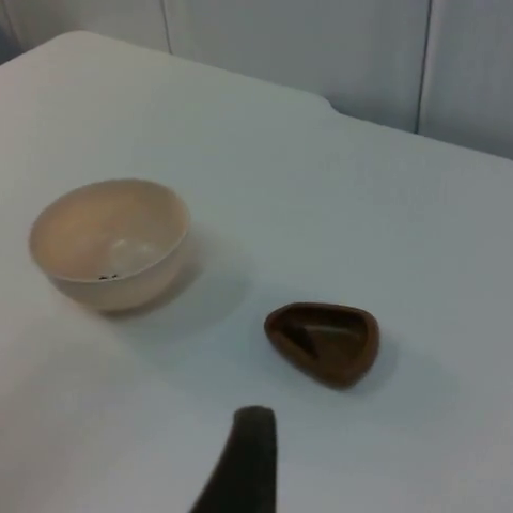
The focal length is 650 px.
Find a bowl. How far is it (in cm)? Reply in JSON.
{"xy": [108, 241], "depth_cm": 65.0}
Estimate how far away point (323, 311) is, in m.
0.55
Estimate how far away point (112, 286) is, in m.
0.53
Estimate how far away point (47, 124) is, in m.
0.86
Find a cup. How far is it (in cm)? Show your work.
Pixel: (322, 342)
Edge pixels: (274, 312), (373, 362)
Size in the image = sqrt((373 - 274)**2 + (362 - 312)**2) = 111 px
Actual size ~ 9.4 cm
Depth = focal length * actual size / size in the image = 650 * 9.4 / 111 = 55.0 cm
